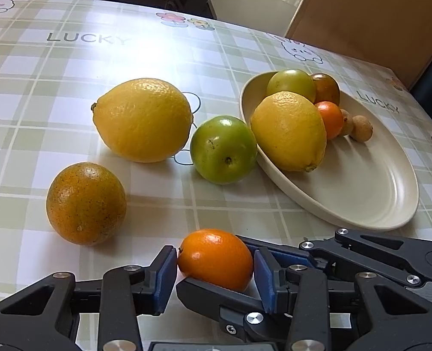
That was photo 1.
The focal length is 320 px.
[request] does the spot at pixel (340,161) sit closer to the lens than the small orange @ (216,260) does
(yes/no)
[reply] no
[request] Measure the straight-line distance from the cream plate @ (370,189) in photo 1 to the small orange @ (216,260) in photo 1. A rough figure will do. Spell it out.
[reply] eight inches
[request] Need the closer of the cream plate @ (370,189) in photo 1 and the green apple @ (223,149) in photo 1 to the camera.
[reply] the green apple
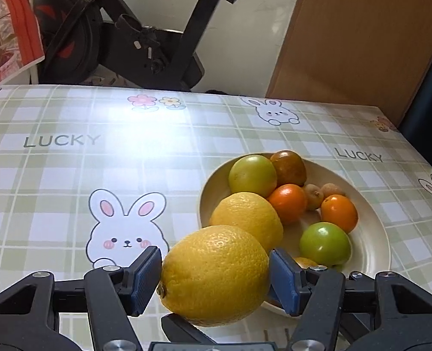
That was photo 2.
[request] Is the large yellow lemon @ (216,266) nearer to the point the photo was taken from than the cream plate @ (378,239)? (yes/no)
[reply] yes
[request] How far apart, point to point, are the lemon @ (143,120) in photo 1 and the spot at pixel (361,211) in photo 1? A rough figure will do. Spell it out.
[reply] seven inches
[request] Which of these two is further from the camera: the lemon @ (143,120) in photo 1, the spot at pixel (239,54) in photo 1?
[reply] the spot at pixel (239,54) in photo 1
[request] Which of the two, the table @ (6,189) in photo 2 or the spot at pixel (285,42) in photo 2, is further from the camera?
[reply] the spot at pixel (285,42) in photo 2
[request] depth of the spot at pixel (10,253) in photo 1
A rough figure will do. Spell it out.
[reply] six inches
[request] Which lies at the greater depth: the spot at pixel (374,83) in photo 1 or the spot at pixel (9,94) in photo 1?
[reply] the spot at pixel (374,83) in photo 1
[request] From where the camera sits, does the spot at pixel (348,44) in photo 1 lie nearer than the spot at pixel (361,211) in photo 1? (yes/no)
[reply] no
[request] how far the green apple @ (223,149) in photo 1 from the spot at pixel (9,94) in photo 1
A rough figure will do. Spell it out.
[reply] seven inches
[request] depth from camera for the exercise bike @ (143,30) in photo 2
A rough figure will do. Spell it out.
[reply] thirty-one inches
